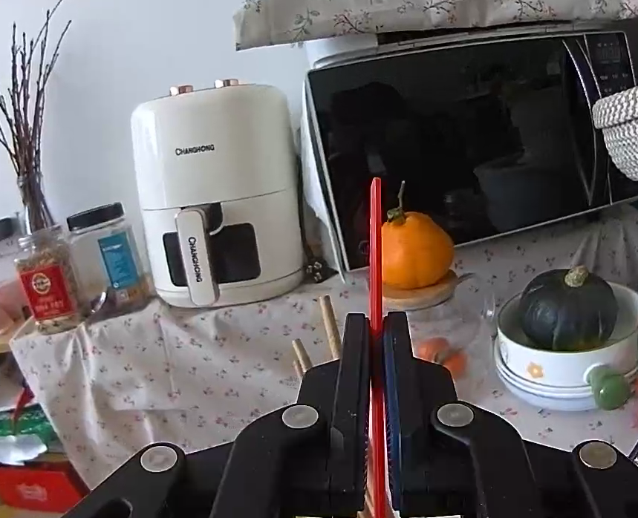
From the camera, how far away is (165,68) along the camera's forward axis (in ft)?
2.538

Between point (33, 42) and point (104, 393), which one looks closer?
point (104, 393)

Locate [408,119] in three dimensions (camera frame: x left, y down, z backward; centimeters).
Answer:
(-10.2, -16.1, -50.2)

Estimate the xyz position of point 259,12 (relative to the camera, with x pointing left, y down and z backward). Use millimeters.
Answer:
(67, -248, -417)

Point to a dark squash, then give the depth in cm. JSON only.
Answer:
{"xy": [568, 319], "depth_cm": 36.2}

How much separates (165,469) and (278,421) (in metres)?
0.023

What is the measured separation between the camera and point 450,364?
0.471 meters

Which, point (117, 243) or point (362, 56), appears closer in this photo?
point (362, 56)

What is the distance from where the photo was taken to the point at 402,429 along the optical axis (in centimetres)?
7.9

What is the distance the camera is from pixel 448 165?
522 mm

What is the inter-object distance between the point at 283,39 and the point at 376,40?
0.371 feet

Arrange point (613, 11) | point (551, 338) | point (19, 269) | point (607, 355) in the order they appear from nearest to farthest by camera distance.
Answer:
1. point (607, 355)
2. point (551, 338)
3. point (613, 11)
4. point (19, 269)

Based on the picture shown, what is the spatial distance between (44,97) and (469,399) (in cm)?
91.6

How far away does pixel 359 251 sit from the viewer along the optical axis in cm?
53.7

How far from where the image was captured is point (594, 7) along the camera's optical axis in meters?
0.436

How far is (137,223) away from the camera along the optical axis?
0.699 m

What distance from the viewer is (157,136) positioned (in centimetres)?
56.6

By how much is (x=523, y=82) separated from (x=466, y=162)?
127 millimetres
